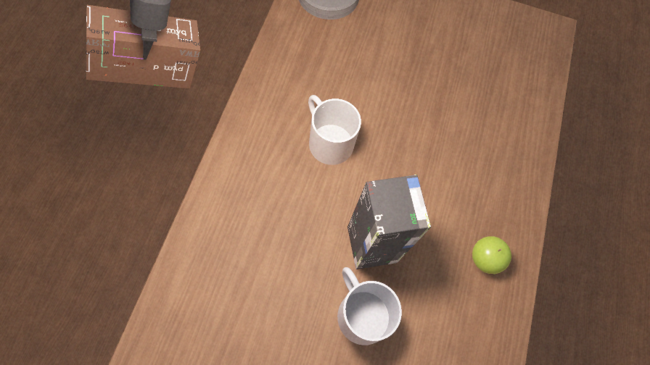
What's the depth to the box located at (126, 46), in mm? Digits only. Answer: 775
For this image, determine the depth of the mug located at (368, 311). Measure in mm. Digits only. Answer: 835
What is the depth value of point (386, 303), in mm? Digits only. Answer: 828
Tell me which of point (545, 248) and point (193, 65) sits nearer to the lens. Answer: point (193, 65)
